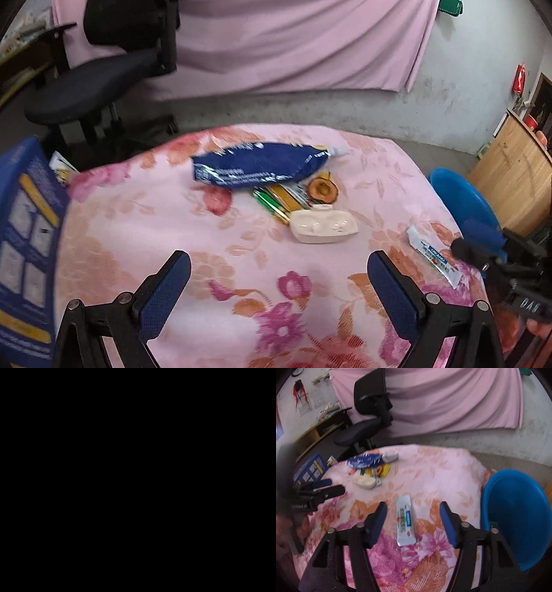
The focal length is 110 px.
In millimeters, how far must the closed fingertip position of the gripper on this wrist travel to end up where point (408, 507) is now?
23

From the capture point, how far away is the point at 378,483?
20.6 centimetres

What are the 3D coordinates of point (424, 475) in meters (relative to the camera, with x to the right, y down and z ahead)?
(0.022, -0.003, 0.200)

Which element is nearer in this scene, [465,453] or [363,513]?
[363,513]

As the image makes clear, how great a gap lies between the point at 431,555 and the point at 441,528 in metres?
0.037

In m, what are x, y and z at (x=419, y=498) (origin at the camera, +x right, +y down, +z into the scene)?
(0.011, 0.033, 0.160)

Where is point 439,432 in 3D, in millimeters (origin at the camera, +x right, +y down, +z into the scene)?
(248, -411, 882)

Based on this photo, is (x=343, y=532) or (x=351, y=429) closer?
(x=343, y=532)

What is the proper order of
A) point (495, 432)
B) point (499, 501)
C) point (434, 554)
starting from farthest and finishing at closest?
point (495, 432)
point (499, 501)
point (434, 554)

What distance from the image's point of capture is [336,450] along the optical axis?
1.111 m

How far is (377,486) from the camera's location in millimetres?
201

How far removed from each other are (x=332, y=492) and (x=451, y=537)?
16.4 cm

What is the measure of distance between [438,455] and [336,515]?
247 mm

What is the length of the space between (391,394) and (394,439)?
1.742 feet

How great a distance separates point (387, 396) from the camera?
1.912 feet

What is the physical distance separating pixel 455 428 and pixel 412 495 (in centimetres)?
88.4

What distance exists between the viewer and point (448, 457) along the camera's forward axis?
22.5cm

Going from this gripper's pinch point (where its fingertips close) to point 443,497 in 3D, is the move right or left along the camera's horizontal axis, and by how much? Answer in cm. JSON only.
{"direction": "right", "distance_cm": 4.5}

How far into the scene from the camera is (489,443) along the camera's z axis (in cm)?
84.0

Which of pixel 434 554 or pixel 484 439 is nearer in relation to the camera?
pixel 434 554

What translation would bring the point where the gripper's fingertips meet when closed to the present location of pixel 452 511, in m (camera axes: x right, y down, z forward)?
(0.054, 0.010, 0.001)

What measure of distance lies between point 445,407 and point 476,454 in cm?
58.1

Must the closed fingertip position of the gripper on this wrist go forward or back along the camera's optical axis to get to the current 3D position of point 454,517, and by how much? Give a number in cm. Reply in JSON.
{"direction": "back", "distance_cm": 4.7}

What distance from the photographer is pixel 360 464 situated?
24.5 centimetres

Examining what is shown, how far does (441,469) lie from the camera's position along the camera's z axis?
0.658 ft

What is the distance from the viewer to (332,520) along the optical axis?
0.447 ft

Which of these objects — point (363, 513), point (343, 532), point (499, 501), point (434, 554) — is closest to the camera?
point (343, 532)
